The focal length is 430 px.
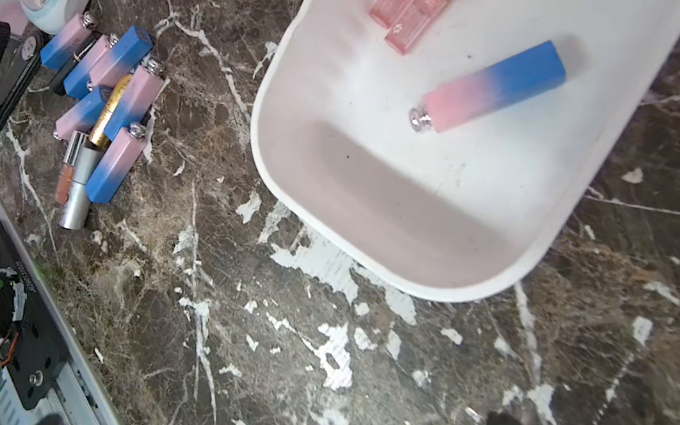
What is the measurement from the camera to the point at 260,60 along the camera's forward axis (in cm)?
33.0

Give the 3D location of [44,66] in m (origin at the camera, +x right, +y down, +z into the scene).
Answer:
(-0.348, -0.159, 0.445)

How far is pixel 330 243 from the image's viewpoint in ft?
0.98

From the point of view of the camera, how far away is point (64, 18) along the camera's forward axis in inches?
15.89

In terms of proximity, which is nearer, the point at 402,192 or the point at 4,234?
the point at 402,192

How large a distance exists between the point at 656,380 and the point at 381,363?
130mm

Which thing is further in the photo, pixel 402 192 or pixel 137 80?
pixel 137 80

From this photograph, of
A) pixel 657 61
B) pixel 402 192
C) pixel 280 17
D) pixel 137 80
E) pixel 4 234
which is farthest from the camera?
pixel 4 234

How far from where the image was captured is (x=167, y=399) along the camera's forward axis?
13.56 inches

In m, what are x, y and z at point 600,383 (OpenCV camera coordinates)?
(0.123, 0.075, 0.244)

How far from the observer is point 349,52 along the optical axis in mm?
288

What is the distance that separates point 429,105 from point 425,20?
2.15 inches

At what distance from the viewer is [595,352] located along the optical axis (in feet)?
0.81

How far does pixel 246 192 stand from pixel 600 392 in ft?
0.77

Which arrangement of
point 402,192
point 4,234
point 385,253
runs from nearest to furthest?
point 385,253 → point 402,192 → point 4,234

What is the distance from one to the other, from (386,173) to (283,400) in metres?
0.16

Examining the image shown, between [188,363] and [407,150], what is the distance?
22.5 centimetres

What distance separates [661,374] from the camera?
236mm

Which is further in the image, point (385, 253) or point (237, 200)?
point (237, 200)

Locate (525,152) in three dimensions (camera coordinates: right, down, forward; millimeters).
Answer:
(100, -33, 256)

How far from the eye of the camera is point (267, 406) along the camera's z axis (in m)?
0.31

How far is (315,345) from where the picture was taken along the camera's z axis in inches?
11.82

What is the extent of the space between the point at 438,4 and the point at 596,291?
0.553 feet
